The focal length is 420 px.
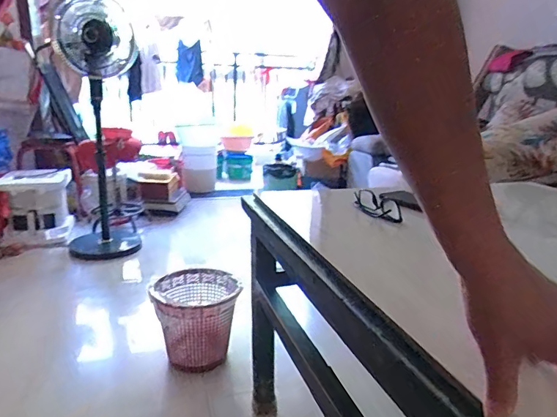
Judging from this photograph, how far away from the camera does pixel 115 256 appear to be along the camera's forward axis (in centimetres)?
224.0

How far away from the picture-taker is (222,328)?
48.11 inches

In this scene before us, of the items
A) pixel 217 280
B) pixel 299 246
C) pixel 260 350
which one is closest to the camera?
pixel 299 246

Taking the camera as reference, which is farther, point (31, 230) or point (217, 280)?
point (31, 230)

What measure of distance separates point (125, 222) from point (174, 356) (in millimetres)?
1540

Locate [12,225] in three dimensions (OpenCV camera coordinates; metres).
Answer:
(-1.412, 0.092, 2.230)

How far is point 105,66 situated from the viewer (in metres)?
1.959

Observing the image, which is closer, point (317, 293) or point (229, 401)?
point (317, 293)

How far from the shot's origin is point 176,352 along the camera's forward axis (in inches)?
47.22

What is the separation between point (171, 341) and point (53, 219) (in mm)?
1502

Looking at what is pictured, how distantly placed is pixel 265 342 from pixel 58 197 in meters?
1.811

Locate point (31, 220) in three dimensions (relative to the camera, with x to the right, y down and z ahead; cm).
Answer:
(-133.2, 6.5, 226.1)

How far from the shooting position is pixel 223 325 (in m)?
1.227

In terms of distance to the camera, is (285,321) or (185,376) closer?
(285,321)

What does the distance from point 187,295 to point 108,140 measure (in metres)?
1.300

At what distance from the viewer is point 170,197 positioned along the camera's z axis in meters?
2.895

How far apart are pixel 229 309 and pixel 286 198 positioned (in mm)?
775

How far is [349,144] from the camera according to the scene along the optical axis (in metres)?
2.907

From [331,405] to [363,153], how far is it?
2294 millimetres

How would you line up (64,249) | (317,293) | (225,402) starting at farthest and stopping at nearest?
(64,249)
(225,402)
(317,293)

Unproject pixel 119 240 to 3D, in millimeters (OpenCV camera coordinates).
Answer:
(-948, 191, 2512)

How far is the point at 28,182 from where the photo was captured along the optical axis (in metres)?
2.353

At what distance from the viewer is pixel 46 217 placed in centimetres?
231.3
